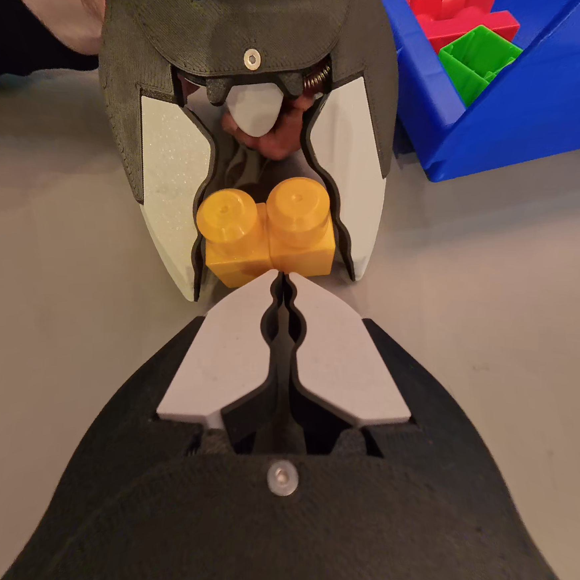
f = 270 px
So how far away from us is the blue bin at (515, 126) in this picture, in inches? 5 in
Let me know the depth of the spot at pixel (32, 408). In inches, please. 6 in
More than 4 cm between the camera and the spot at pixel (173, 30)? yes
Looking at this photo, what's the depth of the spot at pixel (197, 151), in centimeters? 11 cm
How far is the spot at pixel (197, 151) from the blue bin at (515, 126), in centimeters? 15 cm
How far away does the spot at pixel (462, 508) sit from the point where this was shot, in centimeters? 5 cm
